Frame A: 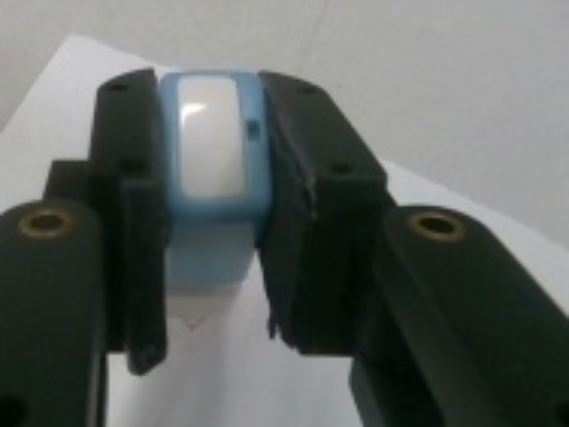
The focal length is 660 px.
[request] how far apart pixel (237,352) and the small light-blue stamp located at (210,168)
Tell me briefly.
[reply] About 6.0 cm.
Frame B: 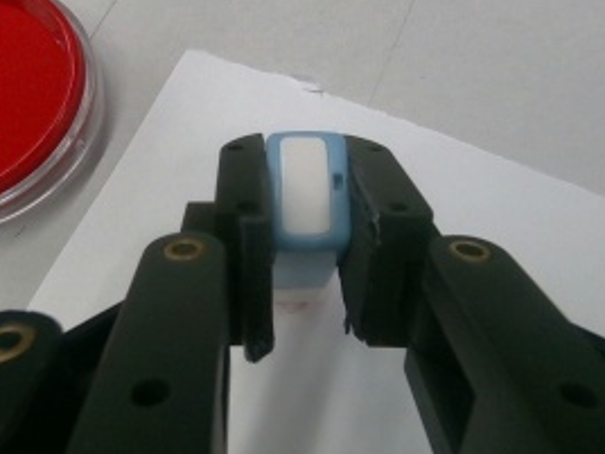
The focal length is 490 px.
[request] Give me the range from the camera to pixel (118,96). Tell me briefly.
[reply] Estimated at 14.7 cm.
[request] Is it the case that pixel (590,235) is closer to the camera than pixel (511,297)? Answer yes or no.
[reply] No.
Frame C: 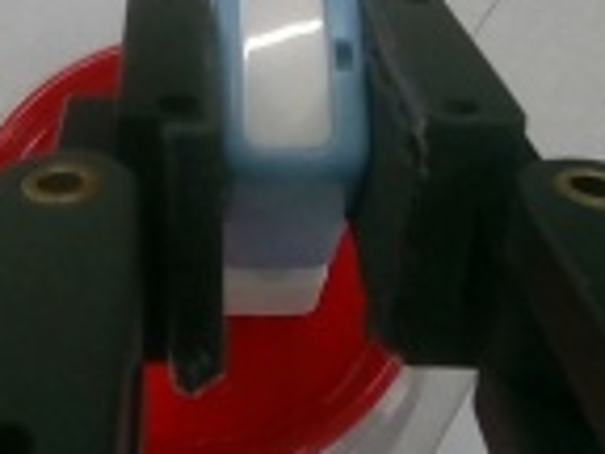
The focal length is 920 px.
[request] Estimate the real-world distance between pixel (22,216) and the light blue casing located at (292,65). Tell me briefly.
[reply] approx 3.9 cm
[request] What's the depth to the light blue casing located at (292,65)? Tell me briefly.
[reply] 10.1 cm or so.
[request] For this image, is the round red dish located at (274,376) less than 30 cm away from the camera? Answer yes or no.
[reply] Yes.
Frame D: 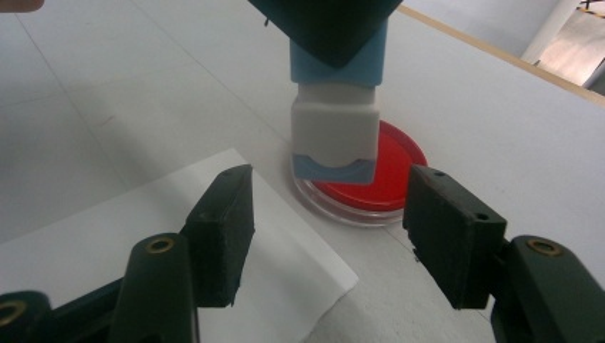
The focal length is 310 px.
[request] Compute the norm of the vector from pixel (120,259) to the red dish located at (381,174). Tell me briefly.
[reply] About 13.0 cm.
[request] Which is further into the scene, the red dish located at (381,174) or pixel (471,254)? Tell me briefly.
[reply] It's the red dish located at (381,174).
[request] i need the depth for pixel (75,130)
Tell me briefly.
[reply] Roughly 17.5 cm.
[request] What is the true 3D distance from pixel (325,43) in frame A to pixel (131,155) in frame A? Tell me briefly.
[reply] 11.3 cm
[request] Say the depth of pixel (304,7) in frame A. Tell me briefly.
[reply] 19.1 cm or so.
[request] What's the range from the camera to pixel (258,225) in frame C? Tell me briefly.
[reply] Around 10.7 cm.
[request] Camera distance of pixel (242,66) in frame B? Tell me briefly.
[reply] Roughly 15.2 cm from the viewpoint.
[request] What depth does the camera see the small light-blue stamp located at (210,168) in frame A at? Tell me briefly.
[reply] Estimated at 9.9 cm.
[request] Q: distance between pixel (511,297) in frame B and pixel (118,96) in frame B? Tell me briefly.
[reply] approx 12.5 cm
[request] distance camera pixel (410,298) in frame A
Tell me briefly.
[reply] I'd say 7.5 cm.
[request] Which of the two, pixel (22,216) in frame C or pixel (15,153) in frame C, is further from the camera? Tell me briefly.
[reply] Pixel (15,153) in frame C, by depth.
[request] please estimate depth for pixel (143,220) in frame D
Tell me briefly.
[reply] 14.2 cm from the camera.
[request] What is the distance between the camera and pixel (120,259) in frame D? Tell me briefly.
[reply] Pixel (120,259) in frame D sits about 12.8 cm away.
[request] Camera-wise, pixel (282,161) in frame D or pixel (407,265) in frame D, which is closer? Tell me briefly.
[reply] Pixel (407,265) in frame D is in front.
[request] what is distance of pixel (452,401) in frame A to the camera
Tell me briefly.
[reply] I'd say 6.6 cm.
